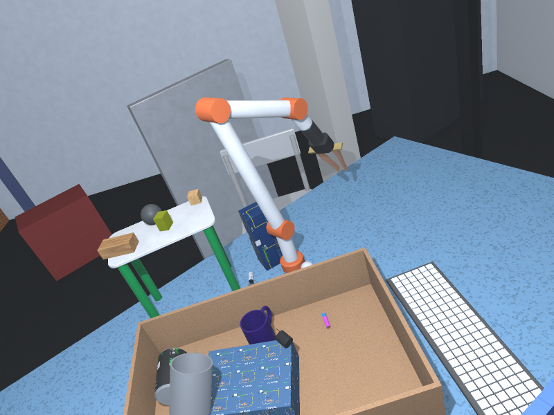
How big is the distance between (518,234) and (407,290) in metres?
0.343

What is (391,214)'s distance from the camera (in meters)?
1.346

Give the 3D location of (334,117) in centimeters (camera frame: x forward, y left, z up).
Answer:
(260.9, -34.8, 53.9)

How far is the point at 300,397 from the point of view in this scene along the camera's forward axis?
0.925 m

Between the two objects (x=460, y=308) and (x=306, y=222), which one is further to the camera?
(x=306, y=222)

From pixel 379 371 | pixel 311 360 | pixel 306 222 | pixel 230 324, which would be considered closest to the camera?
pixel 379 371

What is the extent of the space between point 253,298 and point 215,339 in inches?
6.19

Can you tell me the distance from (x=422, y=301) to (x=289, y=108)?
0.564 meters

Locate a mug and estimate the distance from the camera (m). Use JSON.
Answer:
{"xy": [190, 386], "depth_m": 0.815}

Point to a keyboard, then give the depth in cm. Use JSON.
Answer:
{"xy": [465, 343], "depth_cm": 90.3}

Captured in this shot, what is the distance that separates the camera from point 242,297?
108.6cm

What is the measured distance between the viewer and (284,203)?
248.3 centimetres

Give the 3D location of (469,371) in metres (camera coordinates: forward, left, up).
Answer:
(0.854, -0.379, -0.324)

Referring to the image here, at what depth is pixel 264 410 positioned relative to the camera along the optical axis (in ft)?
2.786

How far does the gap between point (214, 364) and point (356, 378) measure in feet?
1.032

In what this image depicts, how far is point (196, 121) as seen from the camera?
8.224 ft

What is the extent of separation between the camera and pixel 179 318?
1.090 meters

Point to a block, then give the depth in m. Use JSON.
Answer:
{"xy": [118, 245], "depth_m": 1.084}

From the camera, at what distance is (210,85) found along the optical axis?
2484mm

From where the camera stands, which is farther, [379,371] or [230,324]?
[230,324]
